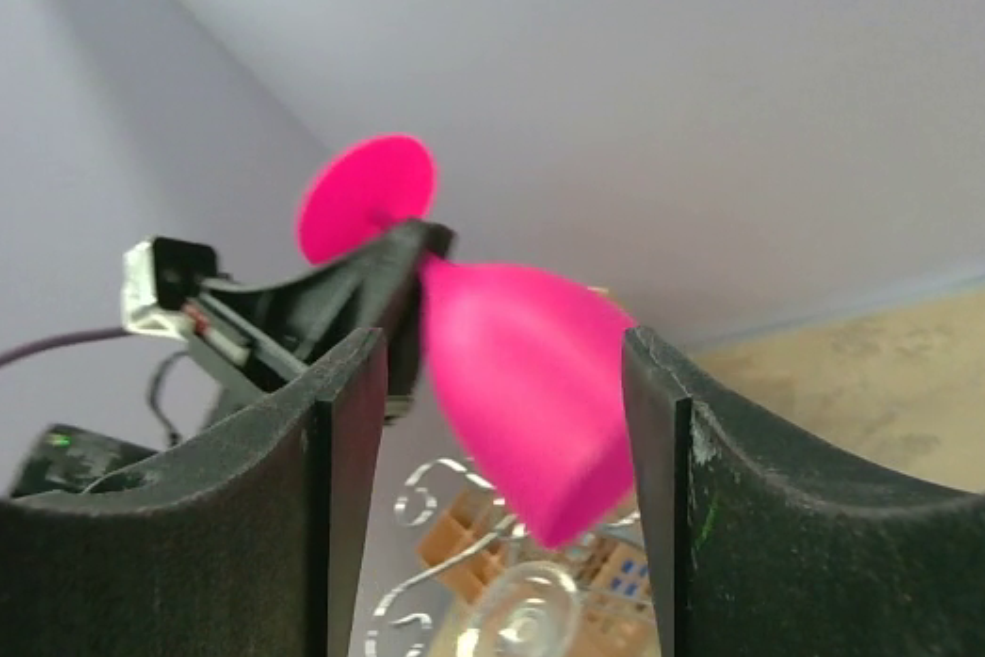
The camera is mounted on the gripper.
Input: How far forward is the pink bowl @ x=526, y=394, measured from the fingertips along where the gripper points, in m? No need to be exact. Return JSON.
Output: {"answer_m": 0.04}
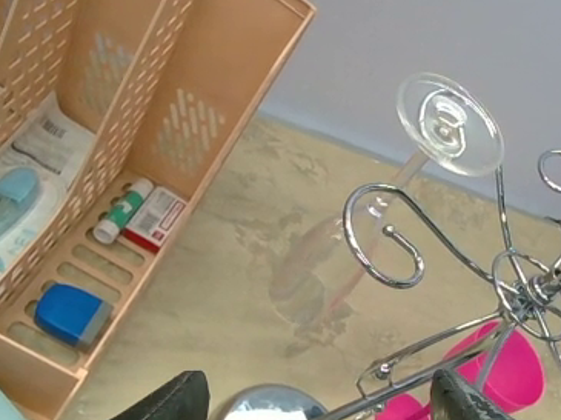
Input: How far forward is the rack @ x=529, y=293, measured from the fingertips along where the gripper points, in m? No need to be exact. Return JSON.
Output: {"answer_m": 0.12}
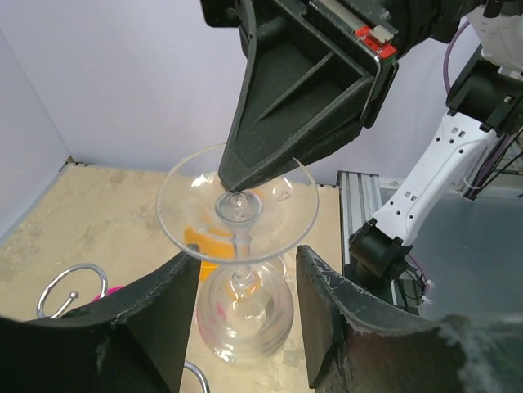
Input: How far forward is the small red tag @ x=377, y=37, measured from the fingertips along where the gripper points, in m? No need to be exact. Return JSON.
Output: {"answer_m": 0.06}
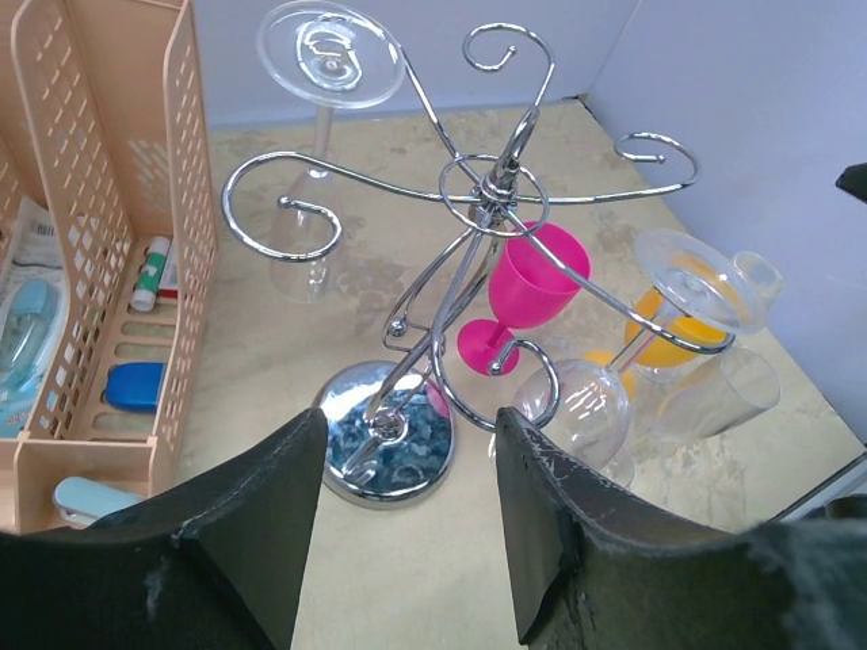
Input: How far forward is the rack @ x=481, y=190, measured from the fingertips along where the gripper points, in m? No need to be exact. Return JSON.
Output: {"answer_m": 0.14}
